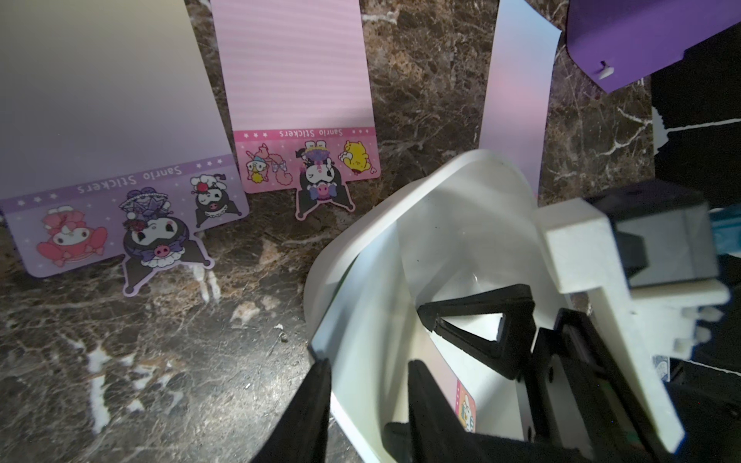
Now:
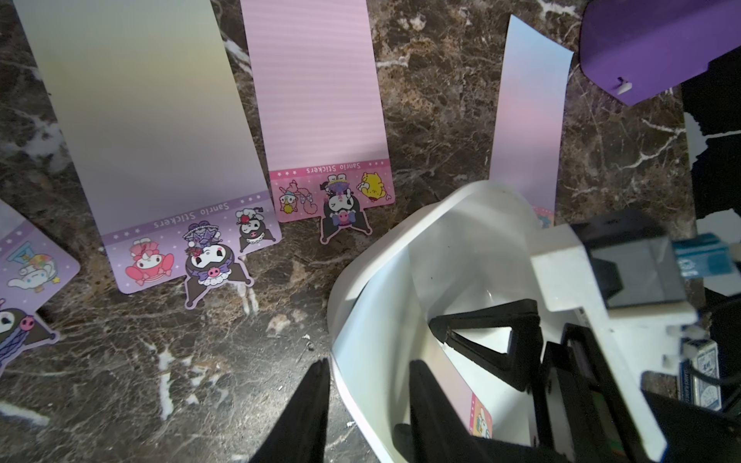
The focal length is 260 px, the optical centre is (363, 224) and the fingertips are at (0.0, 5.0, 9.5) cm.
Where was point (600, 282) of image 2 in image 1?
[623, 258]
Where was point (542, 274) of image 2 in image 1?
[558, 250]
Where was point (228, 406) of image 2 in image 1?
[182, 411]
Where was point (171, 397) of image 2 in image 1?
[106, 405]
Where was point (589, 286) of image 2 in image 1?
[611, 263]
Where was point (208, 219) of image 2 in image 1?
[154, 185]
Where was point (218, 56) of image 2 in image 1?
out of view
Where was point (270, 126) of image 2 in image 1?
[234, 76]
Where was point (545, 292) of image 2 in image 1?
[560, 271]
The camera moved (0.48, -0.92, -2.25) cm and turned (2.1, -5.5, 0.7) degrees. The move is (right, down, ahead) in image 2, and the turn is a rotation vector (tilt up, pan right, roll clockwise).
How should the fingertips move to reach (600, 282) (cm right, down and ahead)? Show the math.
Match in image 1: (623, 258)
Lens distortion: small
Without the rotation = (623, 258) rotated by (-2.1, 5.5, -0.7) degrees = (681, 268)
Disparity in x = 681 − 600 = 81 px
Pixels from centre = 681 − 363 = 318 px
Depth = (focal length × move right − pixels from centre × move ahead) ÷ disparity = (260 × 0.48 − 318 × (-2.25)) ÷ 81 = (124.8 − (-715.5)) ÷ 81 = 840.3 ÷ 81 = 10.4 cm
Right of the camera = (x − centre x) × depth ÷ focal length = (600 − 363) × 10.4 ÷ 260 = 9.5 cm
Down from the camera = (y − centre y) × depth ÷ focal length = (282 − 224) × 10.4 ÷ 260 = 2.3 cm
Offset = (right, down, depth) − fingertips = (9.5, 2.3, 10.4) − (0.0, 5.0, 9.5) = (9.5, -2.7, 0.9) cm
Is that point where the fingertips would close? no
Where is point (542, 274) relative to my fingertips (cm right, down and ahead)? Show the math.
Match in image 1: (558, 250)
Lens distortion: small
Without the rotation = (558, 250) rotated by (-2.1, 5.5, -0.7) degrees = (602, 259)
Disparity in x = 602 − 542 = 60 px
Pixels from centre = 602 − 363 = 239 px
Depth = (focal length × move right − pixels from centre × move ahead) ÷ disparity = (260 × 0.48 − 239 × (-2.25)) ÷ 60 = (124.8 − (-537.75)) ÷ 60 = 662.55 ÷ 60 = 11.0 cm
Right of the camera = (x − centre x) × depth ÷ focal length = (542 − 363) × 11.0 ÷ 260 = 7.6 cm
Down from the camera = (y − centre y) × depth ÷ focal length = (274 − 224) × 11.0 ÷ 260 = 2.1 cm
Offset = (right, down, depth) − fingertips = (7.6, 2.1, 11.0) − (0.0, 5.0, 9.5) = (7.6, -2.9, 1.5) cm
Is that point where the fingertips would close? no
